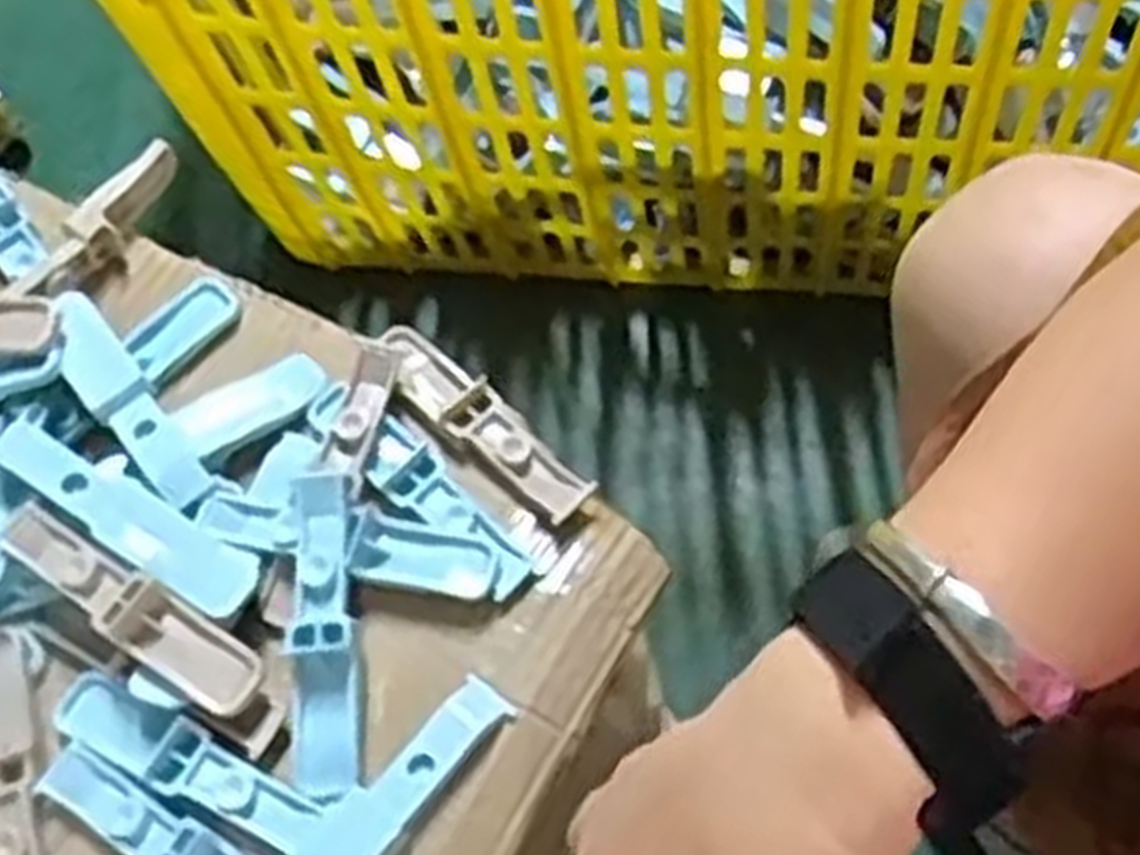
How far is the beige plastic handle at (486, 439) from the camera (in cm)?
49.7
